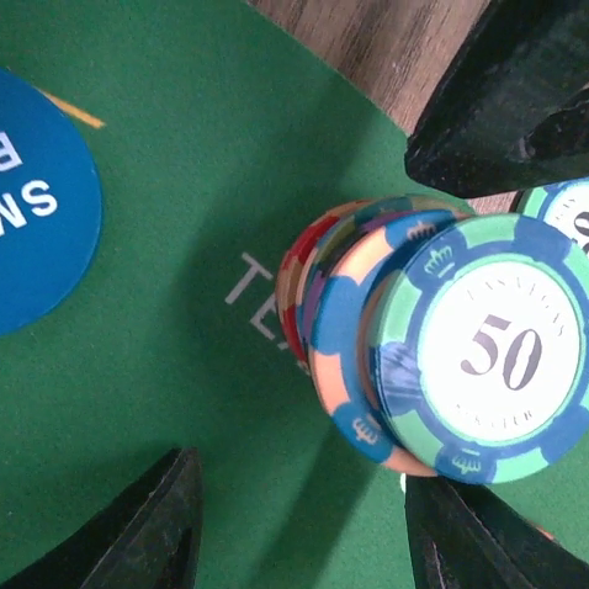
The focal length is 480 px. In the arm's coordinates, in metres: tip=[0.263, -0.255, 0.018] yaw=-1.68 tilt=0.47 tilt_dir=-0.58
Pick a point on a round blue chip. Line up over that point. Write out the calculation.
Round blue chip: pixel (3, 196)
Spot straight below the gripper: (296, 462)
Error right in the image ≈ -0.054 m
Error up in the image ≈ 0.053 m
Image right, in the arm's axes = (cos(yaw), sin(yaw)) = (cos(-1.68), sin(-1.68)) = (-0.109, -0.994)
Image up, in the arm's axes = (-sin(yaw), cos(yaw)) = (0.994, -0.109)
Move = error right * image right + error up * image up = -0.054 * (-0.109, -0.994) + 0.053 * (0.994, -0.109) = (0.059, 0.048) m
Target = tip + move = (0.263, -0.255) + (0.059, 0.048) = (0.322, -0.207) m
Distance to move = sqrt(0.059^2 + 0.048^2) = 0.076 m
Lined up to begin with (within 0.02 m)? 0.076 >= 0.02, so no
